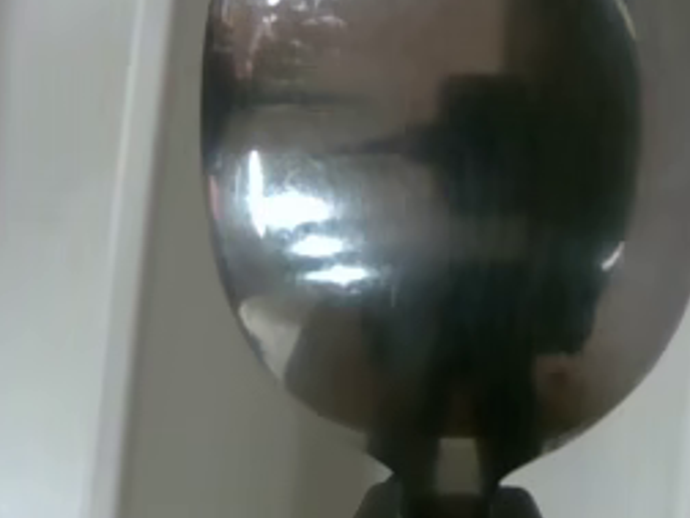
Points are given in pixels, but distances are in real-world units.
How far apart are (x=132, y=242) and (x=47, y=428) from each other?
0.042m

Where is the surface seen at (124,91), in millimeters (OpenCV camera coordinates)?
(-45, -35, 189)

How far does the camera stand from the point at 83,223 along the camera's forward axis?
191 millimetres

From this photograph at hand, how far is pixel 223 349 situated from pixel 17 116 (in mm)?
67

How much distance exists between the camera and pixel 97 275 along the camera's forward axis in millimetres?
190

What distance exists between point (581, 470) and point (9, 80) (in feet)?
0.467

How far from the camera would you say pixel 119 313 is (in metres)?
0.188

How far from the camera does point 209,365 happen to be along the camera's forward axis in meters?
0.183

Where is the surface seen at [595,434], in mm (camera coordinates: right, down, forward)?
(47, 33, 163)

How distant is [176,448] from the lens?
0.606 ft

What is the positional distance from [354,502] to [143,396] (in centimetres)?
4.8

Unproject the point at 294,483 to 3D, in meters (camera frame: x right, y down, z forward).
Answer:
(-0.009, 0.044, 0.179)

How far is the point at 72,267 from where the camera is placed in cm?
19.1

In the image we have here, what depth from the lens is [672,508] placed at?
16.0 centimetres

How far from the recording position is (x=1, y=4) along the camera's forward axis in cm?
19.6

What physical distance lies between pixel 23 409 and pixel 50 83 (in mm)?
68

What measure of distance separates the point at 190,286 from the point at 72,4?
66mm

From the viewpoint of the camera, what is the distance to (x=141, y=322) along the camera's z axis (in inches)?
7.36
